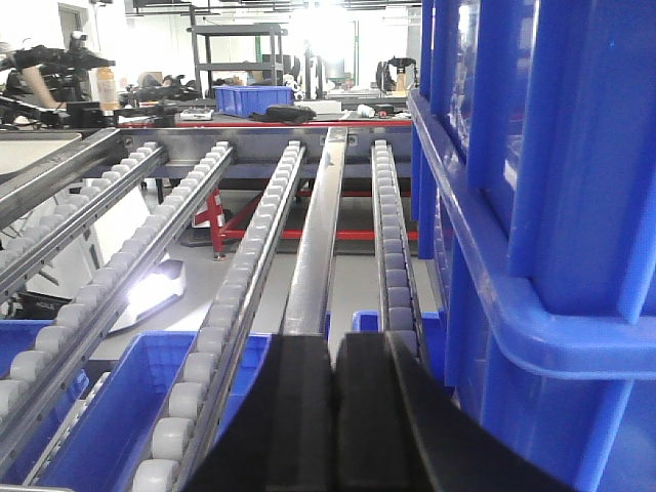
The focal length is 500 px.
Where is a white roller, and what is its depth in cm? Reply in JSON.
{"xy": [156, 476], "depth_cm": 34.5}
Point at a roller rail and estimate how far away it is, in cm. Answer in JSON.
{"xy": [65, 345], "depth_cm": 49.7}
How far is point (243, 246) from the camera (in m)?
0.65
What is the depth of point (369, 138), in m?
1.06
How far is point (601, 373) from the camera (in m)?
0.18
